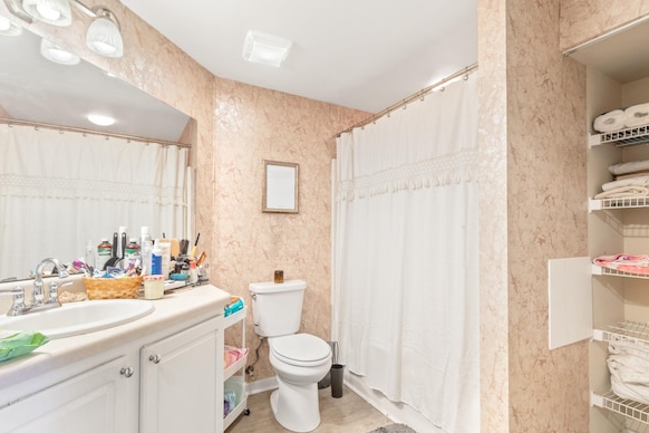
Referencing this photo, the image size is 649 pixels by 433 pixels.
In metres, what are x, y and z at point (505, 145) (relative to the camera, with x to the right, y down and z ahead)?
(0.73, -0.29, 1.28)

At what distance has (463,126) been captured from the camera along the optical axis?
1669 mm

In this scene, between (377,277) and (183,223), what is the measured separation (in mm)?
1332

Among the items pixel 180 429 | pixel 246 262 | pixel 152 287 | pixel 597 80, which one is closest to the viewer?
pixel 180 429

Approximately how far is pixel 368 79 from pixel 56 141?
1.84m

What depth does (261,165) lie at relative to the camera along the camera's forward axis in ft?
8.27

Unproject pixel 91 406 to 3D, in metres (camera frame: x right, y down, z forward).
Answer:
(-0.63, 0.51, 0.88)

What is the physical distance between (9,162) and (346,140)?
197 centimetres

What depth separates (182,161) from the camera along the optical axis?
1972 millimetres

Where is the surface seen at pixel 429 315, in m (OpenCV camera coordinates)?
(0.62, 0.58, 1.85)

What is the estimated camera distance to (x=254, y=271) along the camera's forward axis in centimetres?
247

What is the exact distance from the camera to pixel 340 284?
2.63 metres

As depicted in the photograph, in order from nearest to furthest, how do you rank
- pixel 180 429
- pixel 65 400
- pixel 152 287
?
pixel 65 400 → pixel 180 429 → pixel 152 287

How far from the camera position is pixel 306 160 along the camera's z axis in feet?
8.84

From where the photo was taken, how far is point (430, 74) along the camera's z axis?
86.6 inches

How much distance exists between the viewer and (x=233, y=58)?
6.92 ft

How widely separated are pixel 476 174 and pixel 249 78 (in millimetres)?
1722

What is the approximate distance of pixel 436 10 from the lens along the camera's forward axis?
1585 mm

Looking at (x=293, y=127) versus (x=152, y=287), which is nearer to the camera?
(x=152, y=287)

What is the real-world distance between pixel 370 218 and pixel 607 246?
53.8 inches

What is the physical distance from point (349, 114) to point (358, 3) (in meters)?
1.32

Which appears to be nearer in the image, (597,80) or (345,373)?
(597,80)

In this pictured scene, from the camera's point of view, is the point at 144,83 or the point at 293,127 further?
the point at 293,127
